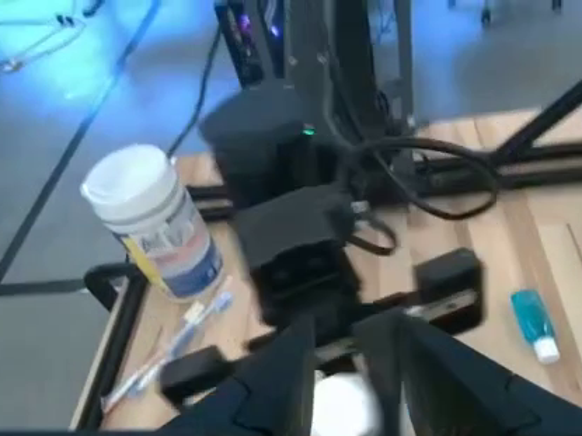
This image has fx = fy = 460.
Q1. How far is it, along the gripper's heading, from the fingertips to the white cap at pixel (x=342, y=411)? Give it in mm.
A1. about 76 mm

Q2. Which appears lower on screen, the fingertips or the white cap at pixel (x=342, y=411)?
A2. the white cap at pixel (x=342, y=411)

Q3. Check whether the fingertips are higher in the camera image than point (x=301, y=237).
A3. no

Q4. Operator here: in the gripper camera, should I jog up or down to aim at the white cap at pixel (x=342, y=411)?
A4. down

